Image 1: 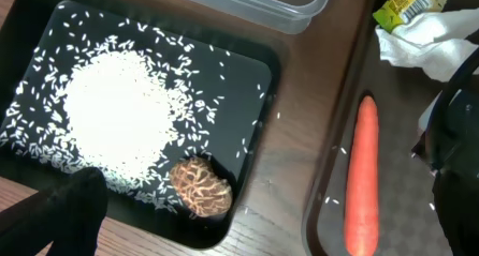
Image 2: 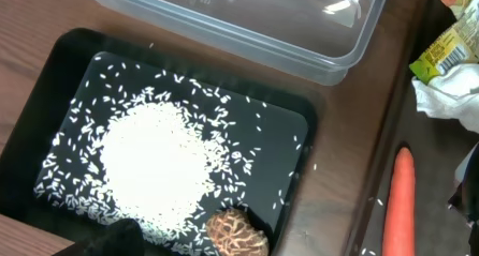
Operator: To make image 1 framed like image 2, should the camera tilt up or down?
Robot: up
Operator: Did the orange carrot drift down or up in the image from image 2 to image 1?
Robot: up
